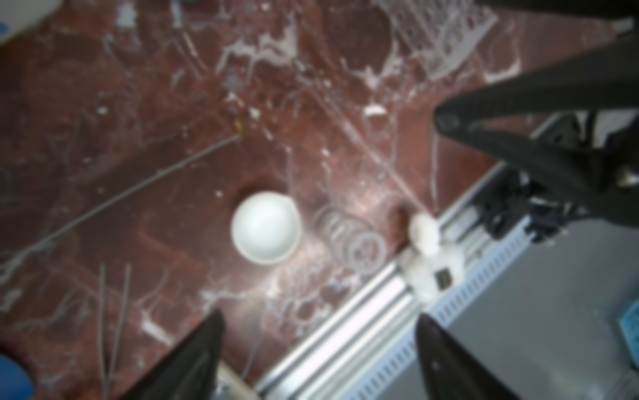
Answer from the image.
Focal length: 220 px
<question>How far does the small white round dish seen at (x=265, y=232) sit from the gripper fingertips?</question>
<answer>Around 5.7 inches</answer>
